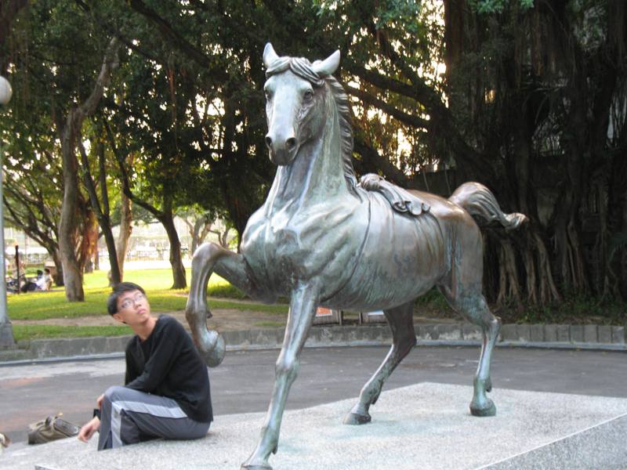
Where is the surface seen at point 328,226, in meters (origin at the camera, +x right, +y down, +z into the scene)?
(0.08, -0.04, 4.11)

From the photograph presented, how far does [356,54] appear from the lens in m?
12.8

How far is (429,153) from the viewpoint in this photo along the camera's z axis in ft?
49.6

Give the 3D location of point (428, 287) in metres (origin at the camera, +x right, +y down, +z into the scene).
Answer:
(0.71, 0.32, 4.84)

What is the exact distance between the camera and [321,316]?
1390 centimetres

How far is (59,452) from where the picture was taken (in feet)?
15.7

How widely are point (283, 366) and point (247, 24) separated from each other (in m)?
10.4

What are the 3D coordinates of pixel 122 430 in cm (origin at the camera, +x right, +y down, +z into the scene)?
(-106, 108, 432)

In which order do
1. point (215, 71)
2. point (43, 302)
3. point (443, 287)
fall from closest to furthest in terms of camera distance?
point (443, 287) < point (215, 71) < point (43, 302)

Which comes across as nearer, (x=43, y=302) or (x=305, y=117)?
(x=305, y=117)

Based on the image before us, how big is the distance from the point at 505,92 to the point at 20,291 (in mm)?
23453

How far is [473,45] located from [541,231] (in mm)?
3640

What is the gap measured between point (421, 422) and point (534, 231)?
1016cm

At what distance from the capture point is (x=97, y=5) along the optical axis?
611 inches

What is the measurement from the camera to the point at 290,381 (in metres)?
3.77

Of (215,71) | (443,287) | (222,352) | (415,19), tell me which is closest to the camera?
(222,352)

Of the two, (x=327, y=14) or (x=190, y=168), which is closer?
(x=327, y=14)

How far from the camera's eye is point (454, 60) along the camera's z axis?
45.0ft

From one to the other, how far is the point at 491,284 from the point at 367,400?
37.8 ft

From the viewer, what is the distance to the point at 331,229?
13.5 ft

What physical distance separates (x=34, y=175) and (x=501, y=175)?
58.8 feet

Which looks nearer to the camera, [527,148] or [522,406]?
[522,406]

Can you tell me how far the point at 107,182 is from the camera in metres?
27.8
